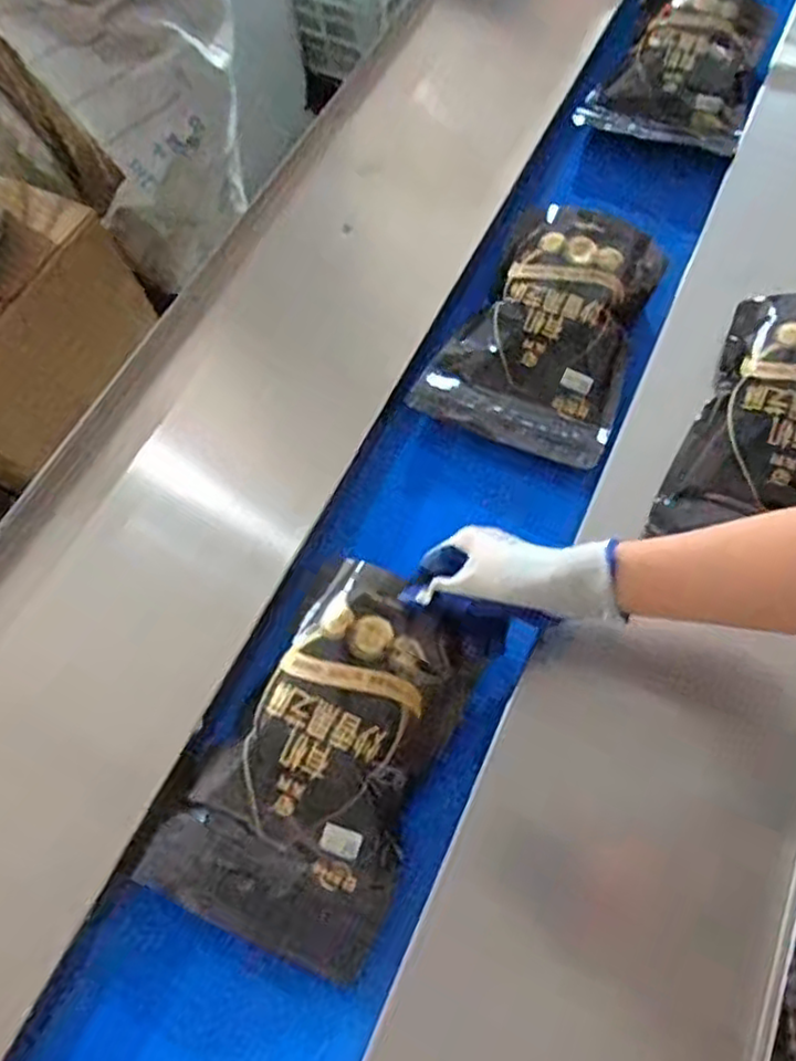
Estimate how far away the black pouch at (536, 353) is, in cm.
70.4
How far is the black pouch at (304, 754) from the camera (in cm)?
53.3
